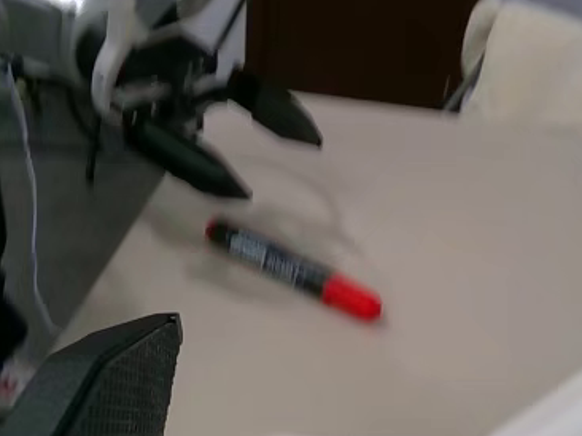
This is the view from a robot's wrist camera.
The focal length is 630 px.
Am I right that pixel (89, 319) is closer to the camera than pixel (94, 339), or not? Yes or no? No
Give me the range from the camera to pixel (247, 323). Around 34.4 cm
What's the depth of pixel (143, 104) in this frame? Around 34.9 cm
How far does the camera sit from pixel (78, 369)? Around 7.3 cm
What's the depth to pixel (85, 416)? Around 6.6 cm
